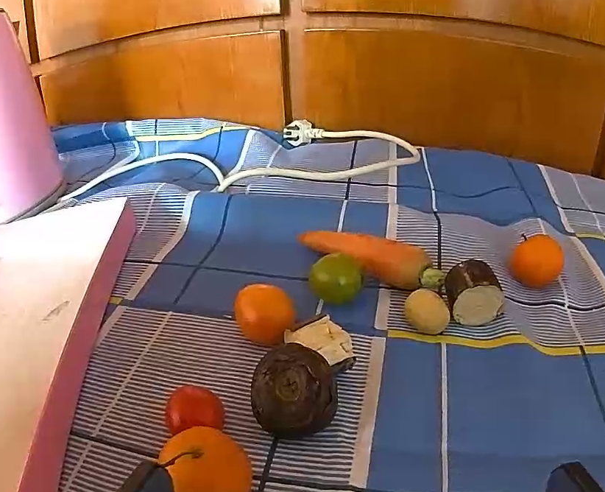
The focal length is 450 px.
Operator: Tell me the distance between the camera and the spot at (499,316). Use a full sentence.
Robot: Relative to the camera, the spot at (499,316) sits at a depth of 27.0 centimetres.
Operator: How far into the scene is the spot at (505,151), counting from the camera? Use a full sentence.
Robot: The estimated depth of the spot at (505,151) from the camera is 50.9 centimetres.
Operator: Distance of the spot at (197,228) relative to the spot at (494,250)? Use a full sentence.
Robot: Measured in 3D, the distance from the spot at (494,250) to the spot at (197,228) is 24.2 centimetres.
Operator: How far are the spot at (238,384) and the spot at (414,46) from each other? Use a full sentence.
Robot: As the crow flies, the spot at (238,384) to the spot at (414,46) is 41.8 centimetres.
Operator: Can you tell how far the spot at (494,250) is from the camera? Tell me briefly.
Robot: The depth of the spot at (494,250) is 33.0 centimetres.
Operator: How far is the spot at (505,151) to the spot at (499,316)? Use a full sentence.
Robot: The estimated distance from the spot at (499,316) to the spot at (505,151) is 31.3 centimetres.
